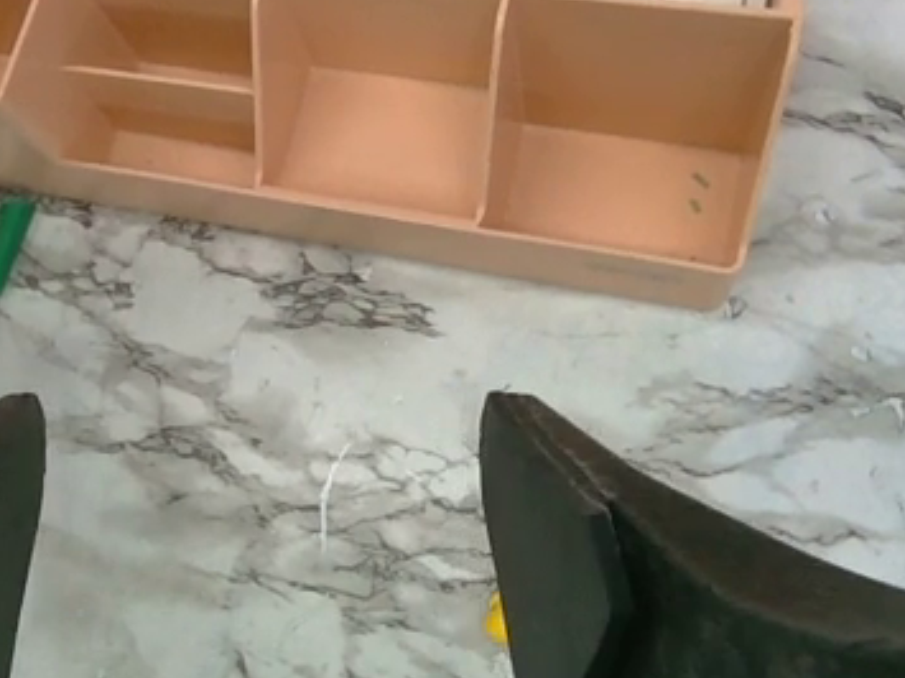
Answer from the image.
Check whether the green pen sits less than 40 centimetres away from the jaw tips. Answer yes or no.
yes
